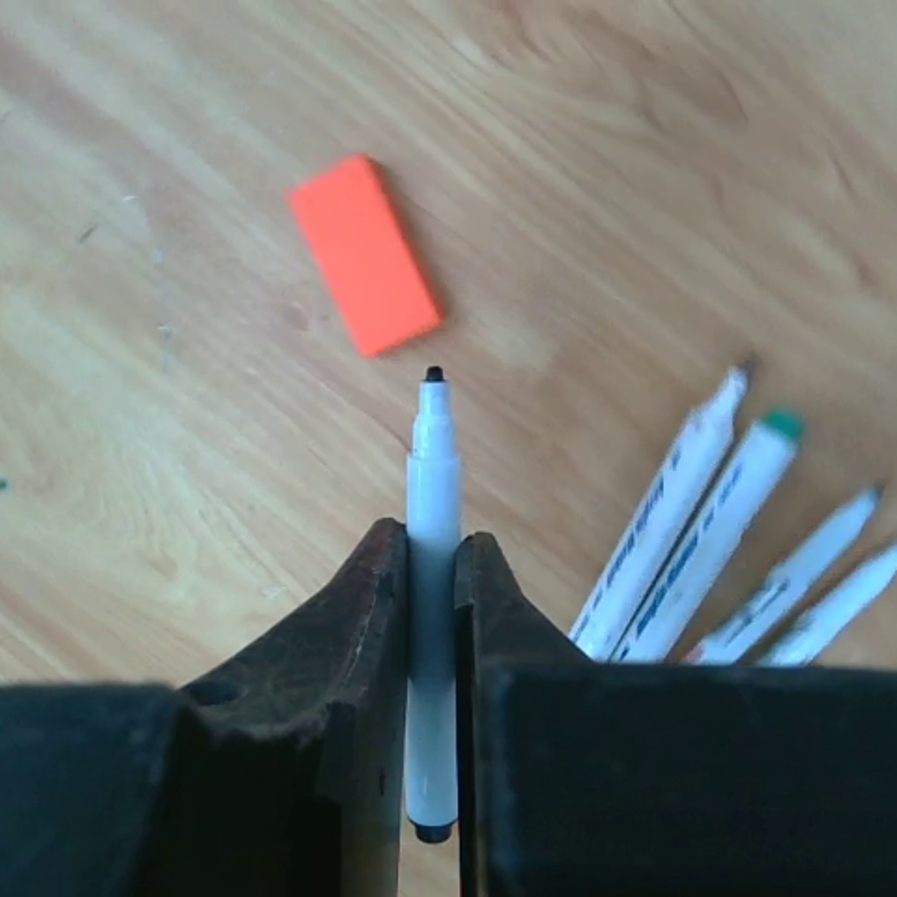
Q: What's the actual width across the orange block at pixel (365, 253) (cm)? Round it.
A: 3 cm
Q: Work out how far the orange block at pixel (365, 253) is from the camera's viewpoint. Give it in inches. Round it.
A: 9 in
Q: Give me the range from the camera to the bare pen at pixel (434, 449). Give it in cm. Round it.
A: 13 cm
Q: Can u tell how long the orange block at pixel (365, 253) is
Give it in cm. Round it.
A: 5 cm
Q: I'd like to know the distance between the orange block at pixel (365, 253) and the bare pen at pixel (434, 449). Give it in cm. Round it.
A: 10 cm
